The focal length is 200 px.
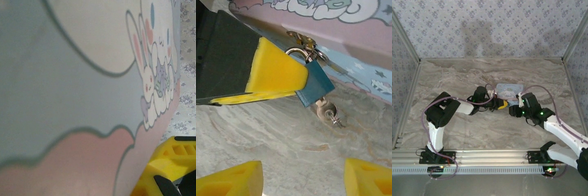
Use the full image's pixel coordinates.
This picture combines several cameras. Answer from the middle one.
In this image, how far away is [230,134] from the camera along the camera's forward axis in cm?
24.8

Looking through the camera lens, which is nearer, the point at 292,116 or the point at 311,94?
the point at 311,94

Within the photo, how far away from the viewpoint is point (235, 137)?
24.5 centimetres

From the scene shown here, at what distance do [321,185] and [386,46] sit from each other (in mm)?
153

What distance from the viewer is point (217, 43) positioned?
0.124m

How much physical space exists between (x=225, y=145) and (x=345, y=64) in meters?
0.183

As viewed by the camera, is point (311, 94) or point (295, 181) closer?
point (311, 94)

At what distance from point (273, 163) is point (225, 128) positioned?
7.8cm

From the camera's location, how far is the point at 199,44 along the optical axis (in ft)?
0.421

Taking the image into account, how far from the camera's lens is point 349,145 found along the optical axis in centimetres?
19.3

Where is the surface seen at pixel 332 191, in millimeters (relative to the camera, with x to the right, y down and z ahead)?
(36, 88, 191)

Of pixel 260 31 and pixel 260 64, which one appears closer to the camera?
pixel 260 64

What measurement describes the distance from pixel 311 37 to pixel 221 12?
0.058 meters

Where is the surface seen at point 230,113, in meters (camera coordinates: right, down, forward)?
(-0.077, 0.019, 0.254)

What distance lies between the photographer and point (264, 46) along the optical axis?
0.121m

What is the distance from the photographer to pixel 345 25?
104 mm

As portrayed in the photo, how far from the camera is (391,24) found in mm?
91

